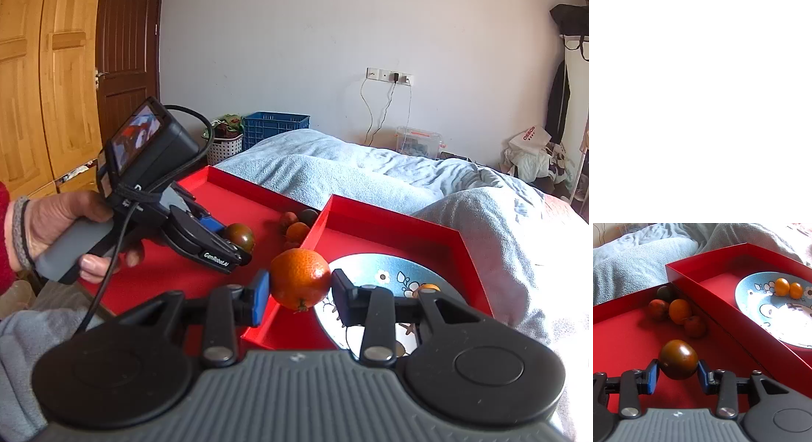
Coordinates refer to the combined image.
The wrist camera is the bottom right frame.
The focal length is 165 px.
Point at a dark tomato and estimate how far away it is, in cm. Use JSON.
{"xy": [679, 359], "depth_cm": 13.5}
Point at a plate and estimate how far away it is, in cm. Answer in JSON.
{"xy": [756, 292], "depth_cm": 28.6}
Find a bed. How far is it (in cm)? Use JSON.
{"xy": [608, 274], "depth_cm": 32.9}
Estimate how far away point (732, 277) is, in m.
0.35
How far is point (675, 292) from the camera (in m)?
0.29
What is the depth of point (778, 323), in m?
0.23
